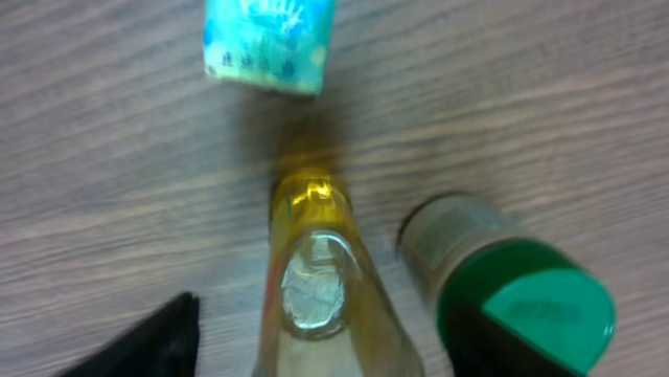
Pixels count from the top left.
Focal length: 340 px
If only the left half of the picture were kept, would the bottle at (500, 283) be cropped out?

yes

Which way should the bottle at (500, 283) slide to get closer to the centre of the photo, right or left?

left

